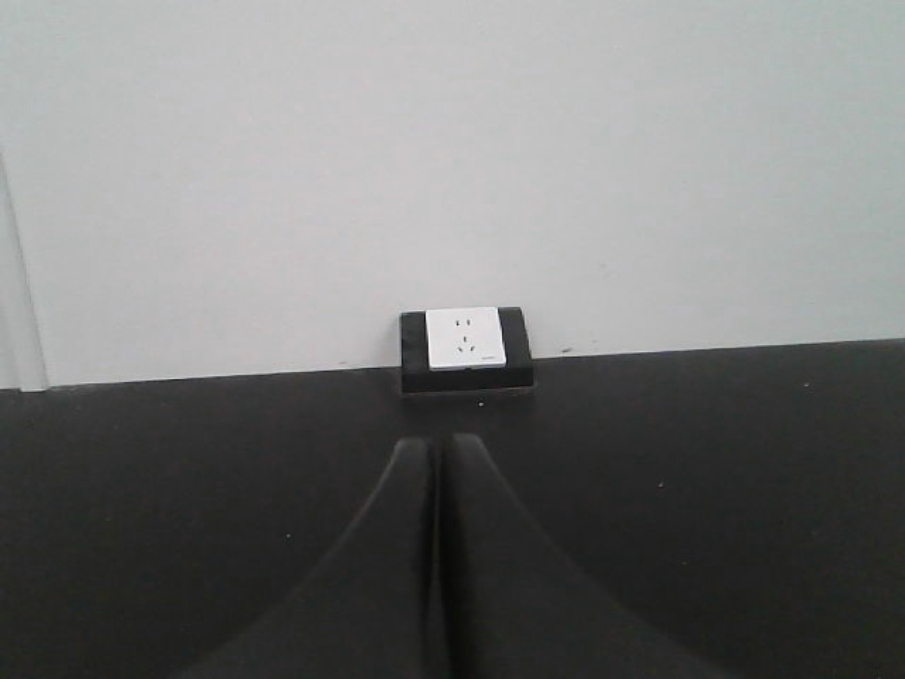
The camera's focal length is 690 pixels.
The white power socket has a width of 0.086 metres.
